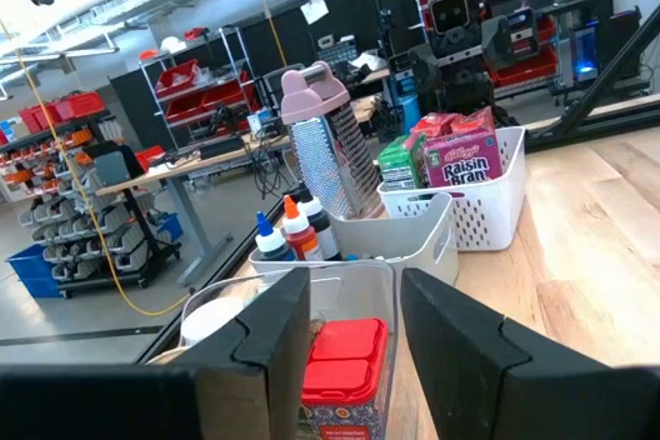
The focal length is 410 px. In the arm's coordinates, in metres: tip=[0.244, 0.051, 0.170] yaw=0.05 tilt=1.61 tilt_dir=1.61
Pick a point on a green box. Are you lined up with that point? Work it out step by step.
Green box: pixel (399, 158)
Where the gripper would land if lowered straight down: below the image
Offset right in the image ~ 0.067 m
Offset up in the image ~ 0.355 m
Image right, in the arm's axes = (cos(yaw), sin(yaw)) = (cos(0.05), sin(0.05)) = (0.999, 0.050)
Image up, in the arm's axes = (-sin(yaw), cos(yaw)) = (-0.050, 0.999)
Move = offset right * image right + offset up * image up = 0.067 * (0.999, 0.050) + 0.355 * (-0.050, 0.999) = (0.049, 0.358) m
Goal = tip + move = (0.244, 0.051) + (0.049, 0.358) = (0.293, 0.409) m
Distance to move = sqrt(0.049**2 + 0.358**2) = 0.361 m
Lined up (within 0.02 m)? 0.361 >= 0.02, so no
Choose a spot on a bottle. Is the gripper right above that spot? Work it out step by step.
Bottle: pixel (299, 233)
Where the gripper would land if lowered straight down: below the image
Offset right in the image ~ -0.062 m
Offset up in the image ~ 0.322 m
Image right, in the arm's axes = (cos(yaw), sin(yaw)) = (cos(0.05), sin(0.05)) = (0.999, 0.050)
Image up, in the arm's axes = (-sin(yaw), cos(yaw)) = (-0.050, 0.999)
Move = offset right * image right + offset up * image up = -0.062 * (0.999, 0.050) + 0.322 * (-0.050, 0.999) = (-0.078, 0.319) m
Goal = tip + move = (0.244, 0.051) + (-0.078, 0.319) = (0.166, 0.370) m
Distance to move = sqrt((-0.078)**2 + 0.319**2) = 0.328 m
Lined up (within 0.02 m)? 0.328 >= 0.02, so no
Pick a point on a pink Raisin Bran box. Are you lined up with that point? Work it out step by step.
Pink Raisin Bran box: pixel (460, 156)
Where the gripper would land if lowered straight down: below the image
Offset right in the image ~ 0.128 m
Offset up in the image ~ 0.336 m
Image right, in the arm's axes = (cos(yaw), sin(yaw)) = (cos(0.05), sin(0.05)) = (0.999, 0.050)
Image up, in the arm's axes = (-sin(yaw), cos(yaw)) = (-0.050, 0.999)
Move = offset right * image right + offset up * image up = 0.128 * (0.999, 0.050) + 0.336 * (-0.050, 0.999) = (0.111, 0.342) m
Goal = tip + move = (0.244, 0.051) + (0.111, 0.342) = (0.355, 0.393) m
Distance to move = sqrt(0.111**2 + 0.342**2) = 0.360 m
Lined up (within 0.02 m)? 0.360 >= 0.02, so no
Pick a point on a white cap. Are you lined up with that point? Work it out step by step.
White cap: pixel (221, 309)
Where the gripper would land if lowered straight down: below the image
Offset right in the image ~ -0.103 m
Offset up in the image ~ 0.149 m
Image right, in the arm's axes = (cos(yaw), sin(yaw)) = (cos(0.05), sin(0.05)) = (0.999, 0.050)
Image up, in the arm's axes = (-sin(yaw), cos(yaw)) = (-0.050, 0.999)
Move = offset right * image right + offset up * image up = -0.103 * (0.999, 0.050) + 0.149 * (-0.050, 0.999) = (-0.110, 0.144) m
Goal = tip + move = (0.244, 0.051) + (-0.110, 0.144) = (0.134, 0.195) m
Distance to move = sqrt((-0.110)**2 + 0.144**2) = 0.181 m
Lined up (within 0.02 m)? 0.181 >= 0.02, so no
